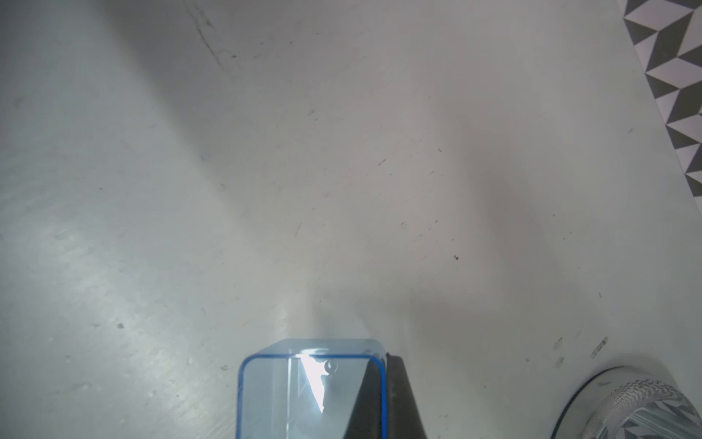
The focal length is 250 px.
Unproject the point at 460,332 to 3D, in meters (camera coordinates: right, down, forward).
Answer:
(0.065, 0.066, 0.167)

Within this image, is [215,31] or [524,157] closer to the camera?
[215,31]

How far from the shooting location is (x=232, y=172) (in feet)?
0.437

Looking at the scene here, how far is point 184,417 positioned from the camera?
0.123 metres

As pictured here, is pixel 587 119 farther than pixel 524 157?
Yes

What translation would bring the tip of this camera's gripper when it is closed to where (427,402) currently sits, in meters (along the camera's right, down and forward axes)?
(0.036, 0.055, 0.065)

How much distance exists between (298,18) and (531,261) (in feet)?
0.723

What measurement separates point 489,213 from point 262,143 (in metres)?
0.157

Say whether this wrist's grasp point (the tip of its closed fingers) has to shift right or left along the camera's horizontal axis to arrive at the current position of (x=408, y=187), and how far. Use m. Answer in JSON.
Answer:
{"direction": "right", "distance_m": 0.024}

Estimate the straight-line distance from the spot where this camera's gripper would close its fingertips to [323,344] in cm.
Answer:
5.7

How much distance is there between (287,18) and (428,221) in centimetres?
14.3

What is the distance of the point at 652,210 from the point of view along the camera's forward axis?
8.96 inches

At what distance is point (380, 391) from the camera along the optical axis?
0.074 metres

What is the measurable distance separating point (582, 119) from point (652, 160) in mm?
92

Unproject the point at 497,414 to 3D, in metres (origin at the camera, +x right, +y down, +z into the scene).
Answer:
(0.094, 0.123, 0.173)

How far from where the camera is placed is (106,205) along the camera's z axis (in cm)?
11.8

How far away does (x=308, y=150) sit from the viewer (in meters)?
0.144

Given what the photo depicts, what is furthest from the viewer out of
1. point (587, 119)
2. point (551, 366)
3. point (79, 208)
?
point (587, 119)

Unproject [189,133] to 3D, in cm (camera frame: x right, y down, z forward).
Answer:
(-9.1, -4.6, 12.8)

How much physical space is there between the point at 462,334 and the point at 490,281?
0.040 meters

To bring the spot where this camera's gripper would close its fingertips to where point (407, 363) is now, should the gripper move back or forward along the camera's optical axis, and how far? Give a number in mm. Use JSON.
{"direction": "forward", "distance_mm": 62}

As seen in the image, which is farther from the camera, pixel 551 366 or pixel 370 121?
pixel 551 366

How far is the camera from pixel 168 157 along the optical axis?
4.94 inches

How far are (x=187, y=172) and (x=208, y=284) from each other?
5.5cm

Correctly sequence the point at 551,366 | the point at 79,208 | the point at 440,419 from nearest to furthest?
1. the point at 79,208
2. the point at 440,419
3. the point at 551,366

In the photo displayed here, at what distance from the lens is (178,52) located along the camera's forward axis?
0.420 ft

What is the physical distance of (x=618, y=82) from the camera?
0.727 feet
